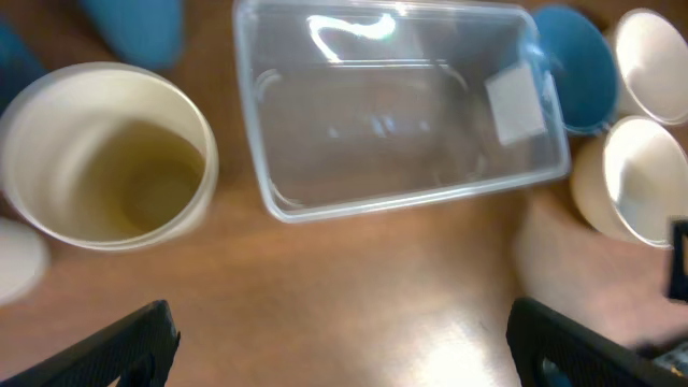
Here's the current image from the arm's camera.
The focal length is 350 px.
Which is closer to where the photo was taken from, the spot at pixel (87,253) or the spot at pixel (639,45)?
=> The spot at pixel (87,253), it seems.
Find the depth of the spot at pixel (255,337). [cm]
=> It's roughly 33.0cm from the lens.
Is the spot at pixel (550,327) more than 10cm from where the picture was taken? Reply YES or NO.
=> NO
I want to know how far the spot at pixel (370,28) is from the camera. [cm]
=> Close to 34.1cm.
